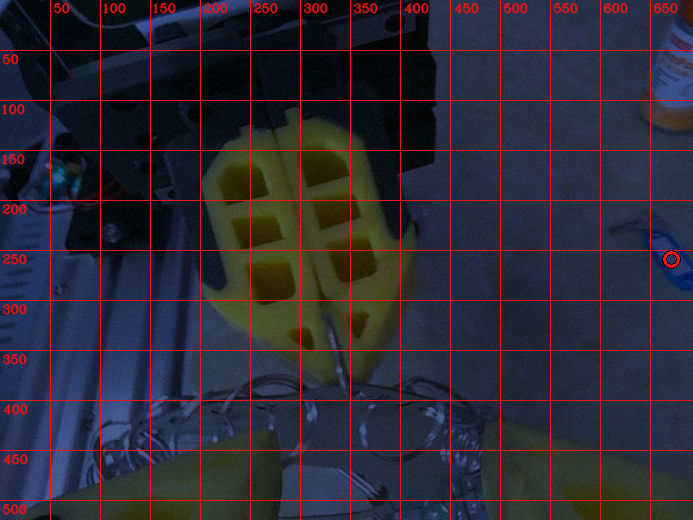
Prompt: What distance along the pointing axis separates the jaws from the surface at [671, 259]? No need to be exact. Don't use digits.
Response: Two hundred forty-eight millimetres

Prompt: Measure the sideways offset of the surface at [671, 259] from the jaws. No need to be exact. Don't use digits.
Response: Right: one hundred ninety-seven millimetres

